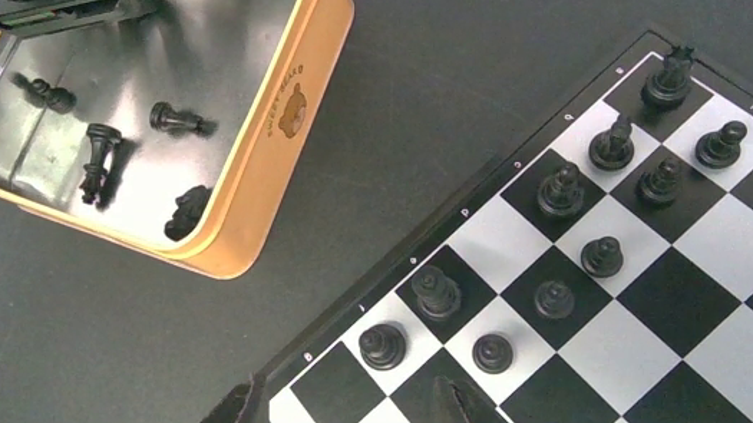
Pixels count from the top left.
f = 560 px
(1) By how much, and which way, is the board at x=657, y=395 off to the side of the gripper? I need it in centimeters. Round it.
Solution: Right 12 centimetres.
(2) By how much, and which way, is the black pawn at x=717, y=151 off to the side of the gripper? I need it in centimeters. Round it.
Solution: Right 15 centimetres.
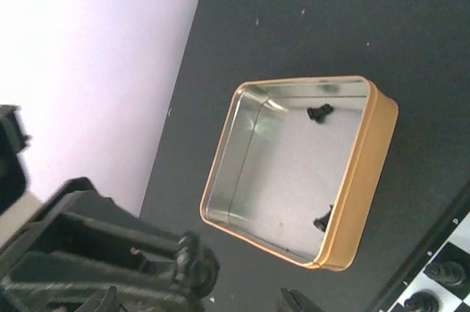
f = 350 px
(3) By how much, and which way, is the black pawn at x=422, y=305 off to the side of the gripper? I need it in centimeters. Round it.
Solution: Right 17 centimetres.
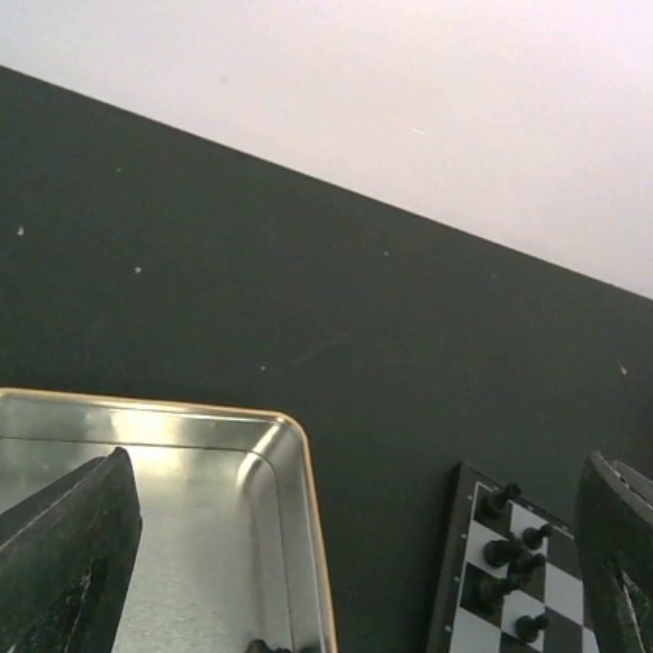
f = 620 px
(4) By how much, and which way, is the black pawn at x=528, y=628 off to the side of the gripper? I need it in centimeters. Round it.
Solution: Right 11 centimetres.
